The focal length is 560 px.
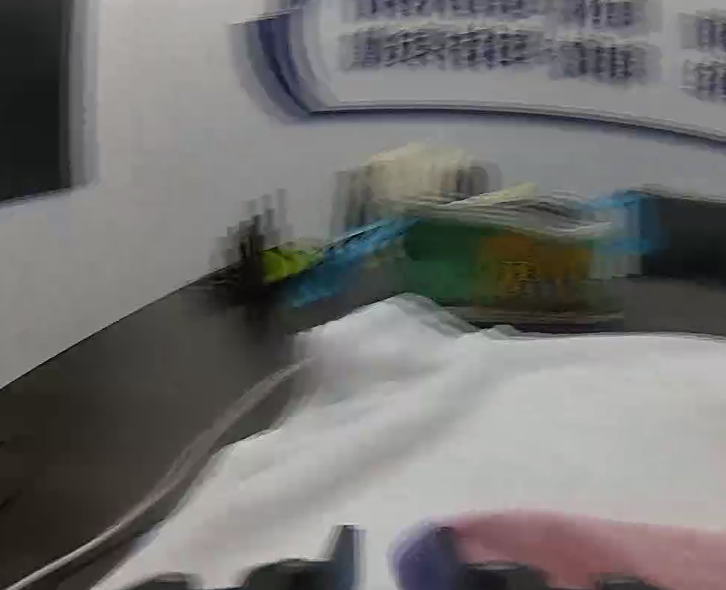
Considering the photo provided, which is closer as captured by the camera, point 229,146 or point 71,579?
point 71,579

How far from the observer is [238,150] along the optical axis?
105.95 inches

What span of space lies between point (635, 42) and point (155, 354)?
8.702 feet

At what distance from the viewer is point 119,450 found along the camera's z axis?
36.1 centimetres

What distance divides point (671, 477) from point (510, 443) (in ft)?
0.380

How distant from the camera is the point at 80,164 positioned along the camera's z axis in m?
2.337

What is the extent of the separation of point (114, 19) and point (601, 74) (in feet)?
7.758

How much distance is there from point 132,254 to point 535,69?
2174 millimetres

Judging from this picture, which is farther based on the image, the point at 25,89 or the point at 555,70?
the point at 555,70

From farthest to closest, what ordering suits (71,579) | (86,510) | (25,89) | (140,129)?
(140,129) → (25,89) → (86,510) → (71,579)

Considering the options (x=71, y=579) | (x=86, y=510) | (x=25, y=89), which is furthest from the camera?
(x=25, y=89)

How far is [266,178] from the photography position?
8.860 feet

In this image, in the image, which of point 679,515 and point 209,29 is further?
point 209,29

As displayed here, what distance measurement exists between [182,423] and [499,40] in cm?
251.5

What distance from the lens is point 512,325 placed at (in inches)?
25.34

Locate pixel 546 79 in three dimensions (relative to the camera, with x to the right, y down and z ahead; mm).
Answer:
(829, -1051, 2411)

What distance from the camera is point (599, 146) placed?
2.443 metres

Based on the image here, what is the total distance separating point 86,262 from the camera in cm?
241.8

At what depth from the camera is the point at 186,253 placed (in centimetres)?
282.7

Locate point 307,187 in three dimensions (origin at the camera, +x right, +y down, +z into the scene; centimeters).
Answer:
(-26.8, -52.7, 268.6)

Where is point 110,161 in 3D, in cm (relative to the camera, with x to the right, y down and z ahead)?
(-122.7, -70.3, 251.2)

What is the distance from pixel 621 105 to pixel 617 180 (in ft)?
1.227

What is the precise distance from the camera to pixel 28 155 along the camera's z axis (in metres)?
1.993
